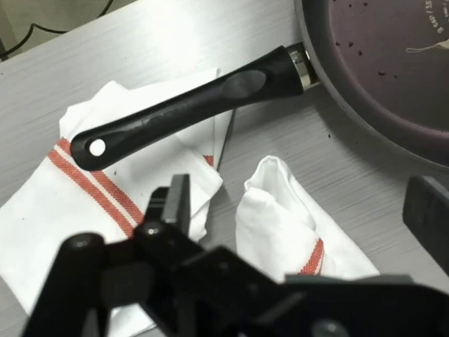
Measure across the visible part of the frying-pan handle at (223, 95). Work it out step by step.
True size ≈ 19.4 cm
Endpoints: (71, 153), (310, 63)
Size in the image = √((310 - 71)² + (153 - 63)²) = 255 px
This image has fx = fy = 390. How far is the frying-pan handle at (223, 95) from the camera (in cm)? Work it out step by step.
Distance = focal length · true size / size in the image = 390 · 19.4 / 255 = 29.7 cm
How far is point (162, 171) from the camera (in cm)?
33.7
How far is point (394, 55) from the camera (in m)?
0.364
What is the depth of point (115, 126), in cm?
28.7
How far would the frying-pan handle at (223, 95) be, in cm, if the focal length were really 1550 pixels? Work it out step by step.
Distance = focal length · true size / size in the image = 1550 · 19.4 / 255 = 117.9 cm
